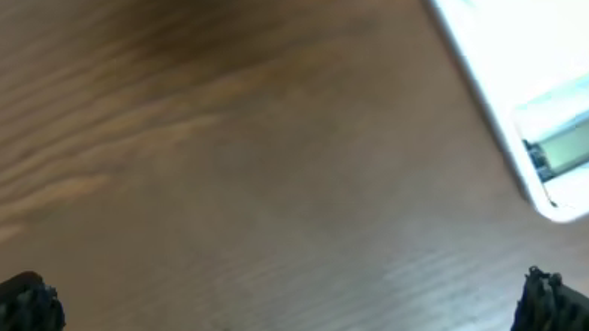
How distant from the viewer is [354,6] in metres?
0.270

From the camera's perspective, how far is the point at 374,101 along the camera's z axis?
0.887 ft

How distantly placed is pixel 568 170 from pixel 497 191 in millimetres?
36

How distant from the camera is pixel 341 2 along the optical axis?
0.887ft

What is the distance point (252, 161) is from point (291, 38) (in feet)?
0.240

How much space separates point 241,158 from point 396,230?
0.310ft

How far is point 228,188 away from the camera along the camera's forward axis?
0.910 feet

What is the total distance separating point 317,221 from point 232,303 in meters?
0.066

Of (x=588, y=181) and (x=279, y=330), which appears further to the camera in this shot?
(x=279, y=330)

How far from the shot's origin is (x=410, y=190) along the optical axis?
10.63 inches

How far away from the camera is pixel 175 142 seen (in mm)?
279

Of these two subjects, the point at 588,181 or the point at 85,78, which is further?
the point at 85,78

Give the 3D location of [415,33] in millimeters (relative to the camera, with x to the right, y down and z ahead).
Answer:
(67, -73, 268)

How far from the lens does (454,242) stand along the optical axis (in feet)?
0.881

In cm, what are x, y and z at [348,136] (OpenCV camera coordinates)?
(3.0, -1.7, 27.2)

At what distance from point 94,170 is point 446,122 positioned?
20.2 centimetres

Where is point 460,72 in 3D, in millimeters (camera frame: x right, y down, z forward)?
(91, -51, 266)

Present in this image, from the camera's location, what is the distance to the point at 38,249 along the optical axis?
287 mm

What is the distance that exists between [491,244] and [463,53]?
10.4 cm

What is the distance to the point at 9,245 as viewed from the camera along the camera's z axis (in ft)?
0.946
